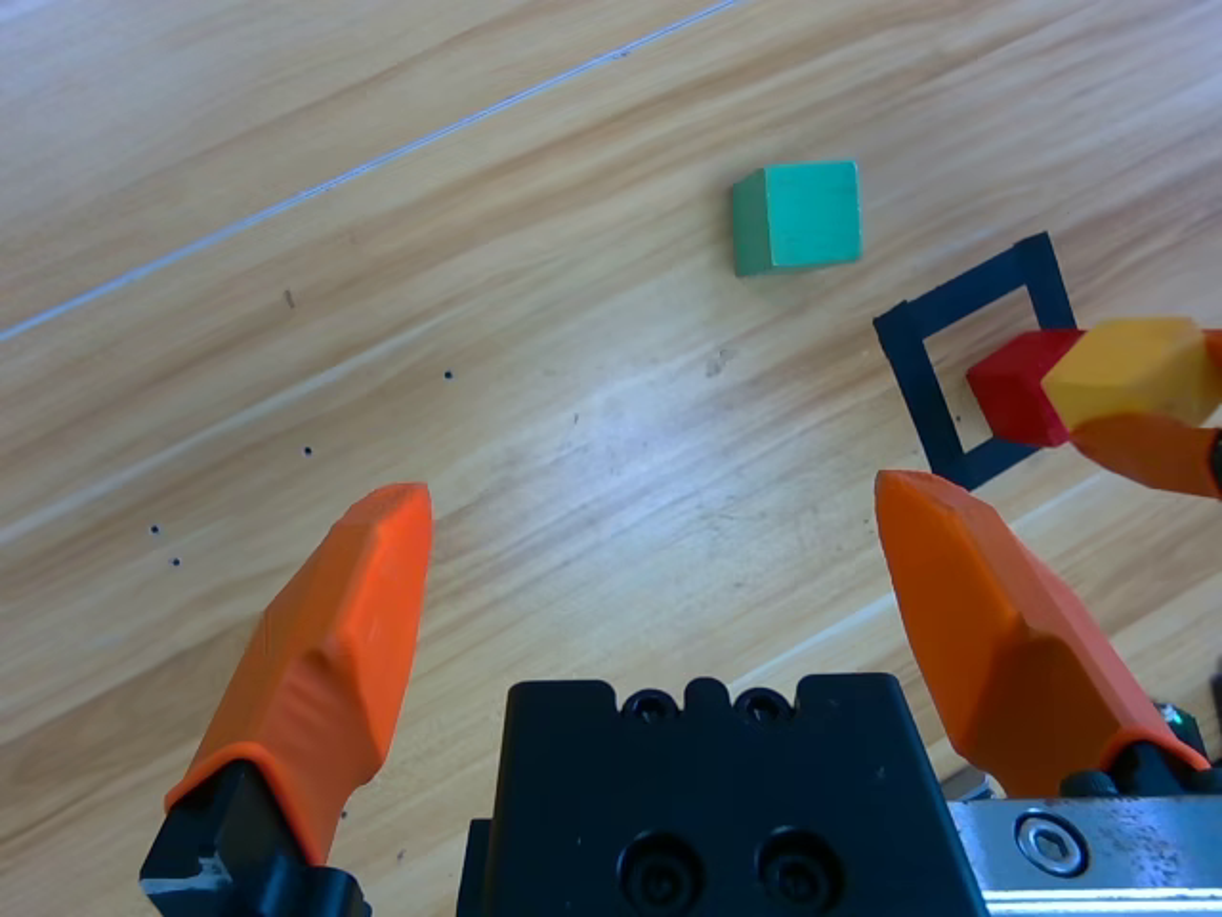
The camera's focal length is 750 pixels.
- If this photo were flipped horizontally, which side of the teal-green cube located at <799, 209> would the yellow cube located at <1131, 363> appear on, left or right?
- left
- Suppose the teal-green cube located at <799, 209> is dragged straight away from the yellow cube located at <1131, 363>. Which way does it move in the camera's view, left or right?
- left
